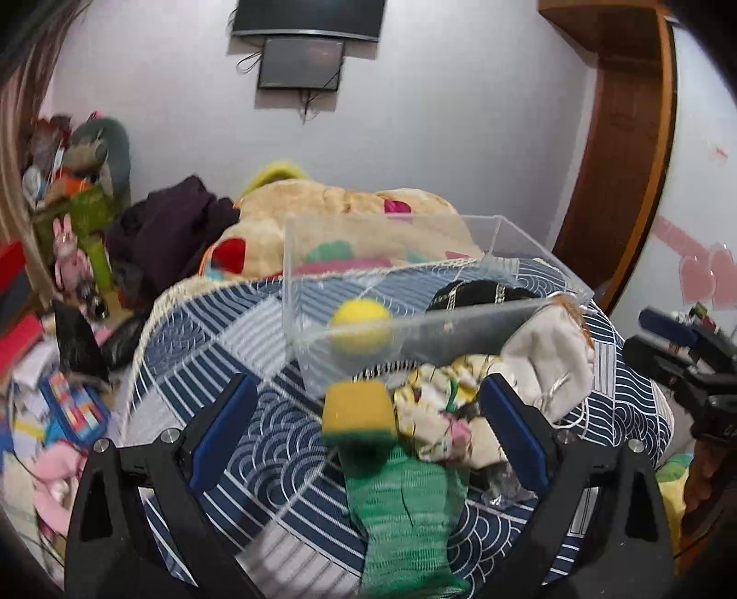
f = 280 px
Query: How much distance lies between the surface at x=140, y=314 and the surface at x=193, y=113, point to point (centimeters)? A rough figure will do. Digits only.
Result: 116
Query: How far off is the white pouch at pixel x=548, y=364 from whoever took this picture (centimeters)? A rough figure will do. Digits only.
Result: 16
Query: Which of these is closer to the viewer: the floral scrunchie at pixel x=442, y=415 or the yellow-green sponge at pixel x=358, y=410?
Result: yellow-green sponge
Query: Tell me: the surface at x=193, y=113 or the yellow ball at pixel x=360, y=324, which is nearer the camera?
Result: yellow ball at pixel x=360, y=324
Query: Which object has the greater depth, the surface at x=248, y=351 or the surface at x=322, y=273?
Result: surface at x=322, y=273
